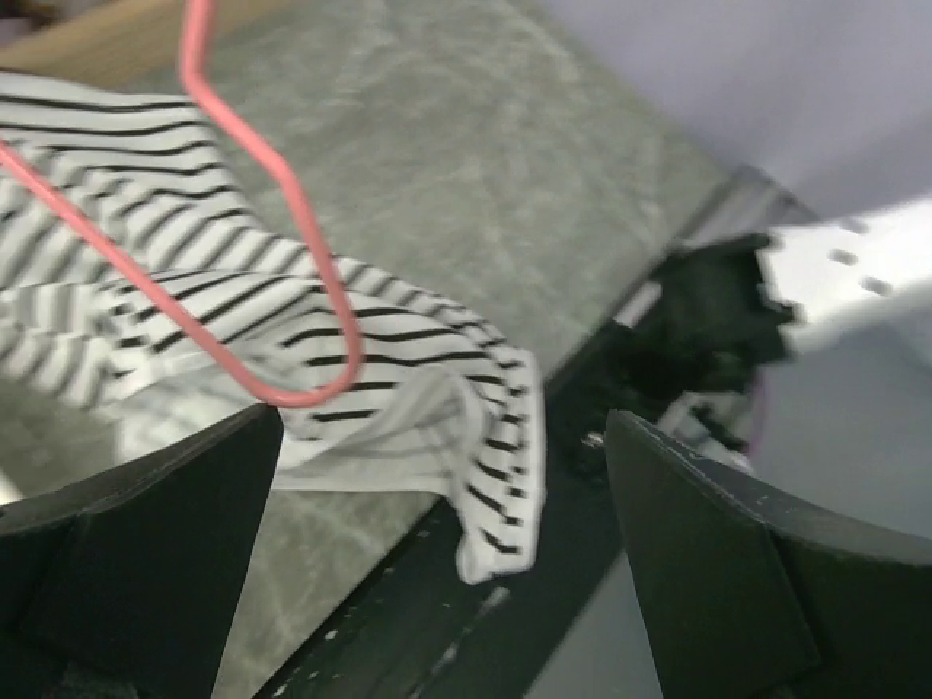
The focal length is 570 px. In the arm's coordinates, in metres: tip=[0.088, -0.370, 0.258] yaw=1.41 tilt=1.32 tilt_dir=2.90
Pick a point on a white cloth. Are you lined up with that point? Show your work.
White cloth: at (441, 414)
Going straight down, the gripper lands at: (339, 531)
Gap right in the image ≈ 0.060 m
Gap up in the image ≈ 0.079 m
Image right, in the arm's axes = (cos(yaw), sin(yaw)) = (cos(1.41), sin(1.41)) = (0.160, 0.987)
Image up, in the arm's axes = (-sin(yaw), cos(yaw)) = (-0.987, 0.160)
Move = gap right · image right + gap up · image up = 0.060 · (0.160, 0.987) + 0.079 · (-0.987, 0.160) = (-0.068, 0.072) m
New position = tip + move = (0.088, -0.370) + (-0.068, 0.072) = (0.020, -0.298) m
Length of the move = √((-0.068)² + 0.072²) = 0.099 m
Lined up (within 0.02 m)? 0.099 ≥ 0.02, so no
